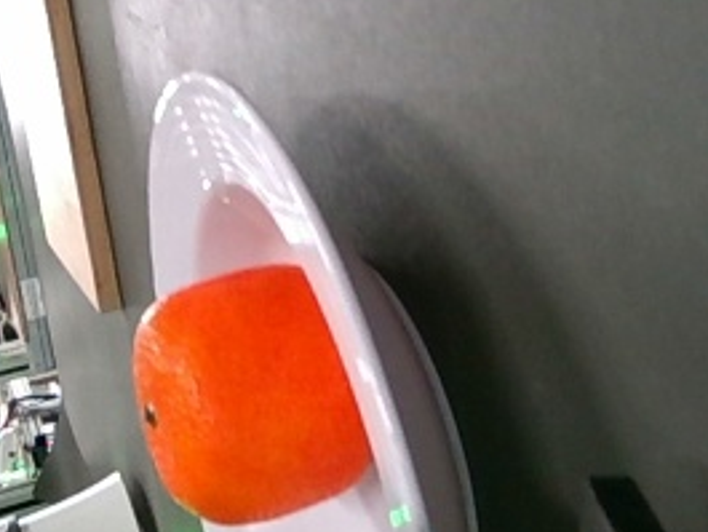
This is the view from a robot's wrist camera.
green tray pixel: no green tray in view
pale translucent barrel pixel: pale translucent barrel not found
